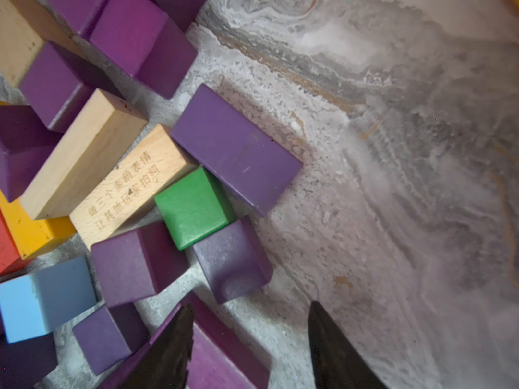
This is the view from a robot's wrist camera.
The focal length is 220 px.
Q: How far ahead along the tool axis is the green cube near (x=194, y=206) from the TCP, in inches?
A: 1.2 in
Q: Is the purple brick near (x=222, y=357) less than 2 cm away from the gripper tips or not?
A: No
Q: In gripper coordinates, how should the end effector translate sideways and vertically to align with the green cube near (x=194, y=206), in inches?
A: Left by 1.1 in, up by 1.3 in
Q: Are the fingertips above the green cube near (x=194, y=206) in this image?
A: No
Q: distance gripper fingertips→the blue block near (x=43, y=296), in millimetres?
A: 108 mm
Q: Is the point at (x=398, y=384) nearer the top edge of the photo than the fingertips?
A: No
